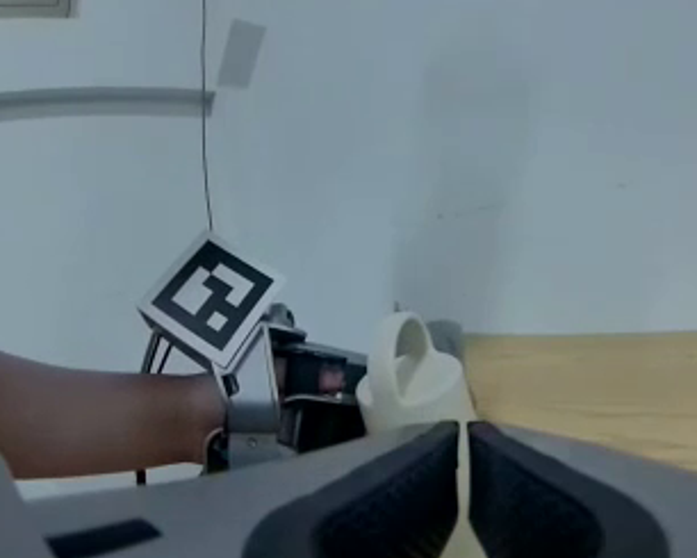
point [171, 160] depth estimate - 36.7 inches
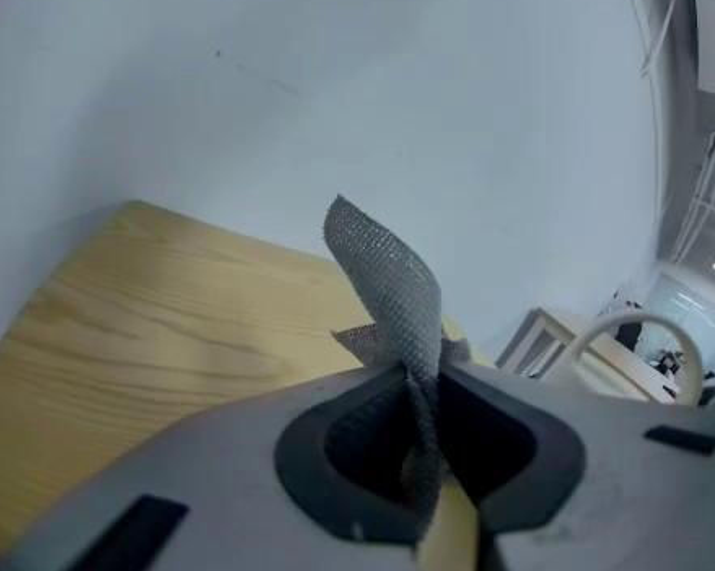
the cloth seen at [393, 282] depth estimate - 3.7 inches
